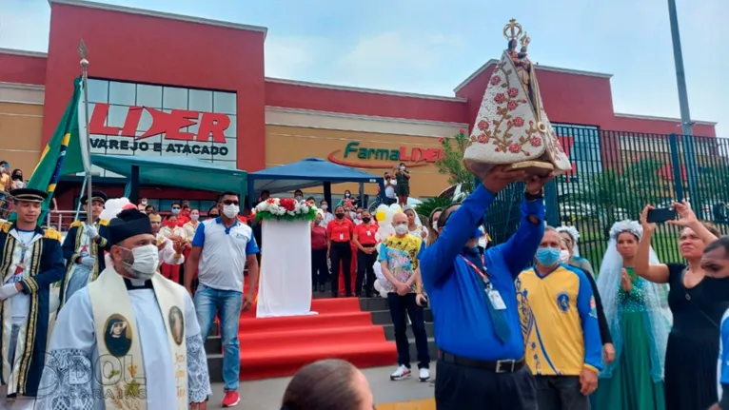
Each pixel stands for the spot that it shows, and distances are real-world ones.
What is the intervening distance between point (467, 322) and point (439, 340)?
0.74 ft

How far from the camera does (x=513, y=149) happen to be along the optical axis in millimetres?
2309

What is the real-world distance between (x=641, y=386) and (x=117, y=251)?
4022 mm

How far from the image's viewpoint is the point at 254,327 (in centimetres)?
681

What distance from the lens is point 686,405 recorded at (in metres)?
3.25

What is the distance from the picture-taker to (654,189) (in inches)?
322

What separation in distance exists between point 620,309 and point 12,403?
216 inches

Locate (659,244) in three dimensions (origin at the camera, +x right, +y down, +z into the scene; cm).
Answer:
(488, 65, 794)

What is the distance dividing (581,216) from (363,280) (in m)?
4.08

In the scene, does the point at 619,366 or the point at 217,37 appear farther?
the point at 217,37

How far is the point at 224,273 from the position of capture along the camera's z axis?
4961 millimetres

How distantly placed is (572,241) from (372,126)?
19.8m

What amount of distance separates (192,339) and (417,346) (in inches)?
135

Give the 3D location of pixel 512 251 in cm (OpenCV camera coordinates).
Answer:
(83, 26, 268)

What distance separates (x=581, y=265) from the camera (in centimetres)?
400

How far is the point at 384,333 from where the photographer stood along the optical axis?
7.12m

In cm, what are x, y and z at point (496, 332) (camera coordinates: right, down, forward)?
(65, 63, 235)

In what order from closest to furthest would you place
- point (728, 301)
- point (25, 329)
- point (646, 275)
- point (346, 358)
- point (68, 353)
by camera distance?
point (68, 353), point (728, 301), point (646, 275), point (25, 329), point (346, 358)

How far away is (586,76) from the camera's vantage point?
85.0 feet

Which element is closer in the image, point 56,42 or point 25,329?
point 25,329

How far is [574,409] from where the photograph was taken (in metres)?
3.14

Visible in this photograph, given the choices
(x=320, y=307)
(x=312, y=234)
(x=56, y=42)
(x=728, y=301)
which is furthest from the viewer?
(x=56, y=42)
